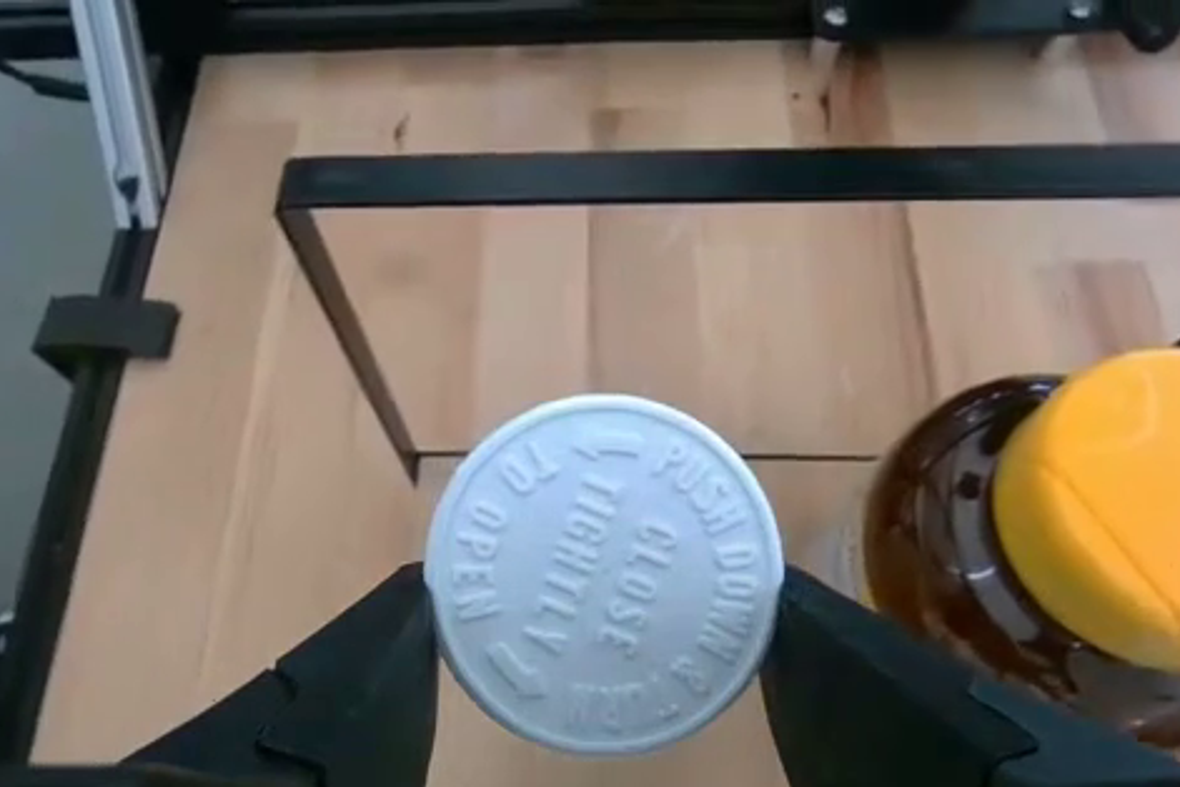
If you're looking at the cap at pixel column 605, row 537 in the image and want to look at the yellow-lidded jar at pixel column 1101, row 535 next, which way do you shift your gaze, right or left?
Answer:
Right
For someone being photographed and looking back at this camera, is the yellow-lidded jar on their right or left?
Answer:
Left
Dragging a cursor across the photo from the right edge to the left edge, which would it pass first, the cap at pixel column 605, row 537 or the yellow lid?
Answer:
The yellow lid
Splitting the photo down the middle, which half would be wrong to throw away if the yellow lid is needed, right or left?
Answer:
Right
